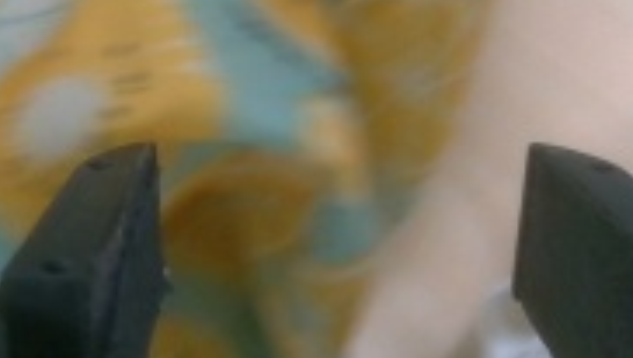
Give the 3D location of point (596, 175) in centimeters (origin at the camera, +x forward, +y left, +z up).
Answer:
(9.3, -3.3, 0.0)

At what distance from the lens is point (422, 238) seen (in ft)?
0.72

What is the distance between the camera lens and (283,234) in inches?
5.93

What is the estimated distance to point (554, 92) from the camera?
0.24 m

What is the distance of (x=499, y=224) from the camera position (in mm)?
221

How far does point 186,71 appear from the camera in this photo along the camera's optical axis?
12.6cm

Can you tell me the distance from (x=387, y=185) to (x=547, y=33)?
88mm

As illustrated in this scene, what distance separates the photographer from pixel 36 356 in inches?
2.75

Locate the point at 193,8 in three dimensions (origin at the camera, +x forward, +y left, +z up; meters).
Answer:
(0.141, 0.023, 0.032)

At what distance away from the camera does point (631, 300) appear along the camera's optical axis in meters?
0.08

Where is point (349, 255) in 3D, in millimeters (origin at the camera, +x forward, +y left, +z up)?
(157, -6, -16)

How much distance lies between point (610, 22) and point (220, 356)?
0.17 meters

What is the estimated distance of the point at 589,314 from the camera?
0.09 meters

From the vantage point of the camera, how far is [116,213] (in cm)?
8.2

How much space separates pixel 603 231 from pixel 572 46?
18.4 centimetres
